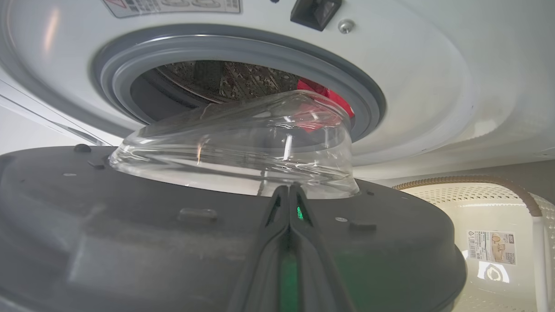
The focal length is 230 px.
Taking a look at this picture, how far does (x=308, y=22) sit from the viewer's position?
135mm

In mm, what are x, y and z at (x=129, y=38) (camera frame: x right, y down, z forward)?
(-112, -89, 168)

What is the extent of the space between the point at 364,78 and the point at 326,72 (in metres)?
0.035

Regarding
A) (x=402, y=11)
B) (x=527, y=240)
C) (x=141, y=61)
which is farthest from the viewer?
(x=527, y=240)

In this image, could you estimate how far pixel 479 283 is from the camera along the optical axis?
0.376 meters

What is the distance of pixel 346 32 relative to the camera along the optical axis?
5.51 inches

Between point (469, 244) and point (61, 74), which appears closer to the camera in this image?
point (61, 74)

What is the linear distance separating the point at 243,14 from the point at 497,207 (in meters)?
0.491

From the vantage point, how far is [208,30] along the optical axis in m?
0.152

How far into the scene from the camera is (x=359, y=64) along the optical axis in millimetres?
167

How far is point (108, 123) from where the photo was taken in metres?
0.316

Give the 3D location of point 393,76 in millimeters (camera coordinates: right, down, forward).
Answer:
(92, -63, 175)

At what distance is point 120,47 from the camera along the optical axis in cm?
17.6

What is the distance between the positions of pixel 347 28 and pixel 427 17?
0.147ft

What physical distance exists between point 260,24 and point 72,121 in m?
0.311

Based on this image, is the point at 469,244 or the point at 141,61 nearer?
the point at 141,61

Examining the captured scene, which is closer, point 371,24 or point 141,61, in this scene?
point 371,24

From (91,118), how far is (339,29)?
332 mm

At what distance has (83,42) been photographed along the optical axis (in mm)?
167

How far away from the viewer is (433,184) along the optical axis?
1.235 feet

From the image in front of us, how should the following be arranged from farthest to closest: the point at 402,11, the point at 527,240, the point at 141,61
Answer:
1. the point at 527,240
2. the point at 141,61
3. the point at 402,11

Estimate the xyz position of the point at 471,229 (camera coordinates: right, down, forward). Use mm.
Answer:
(366, 139, 403)
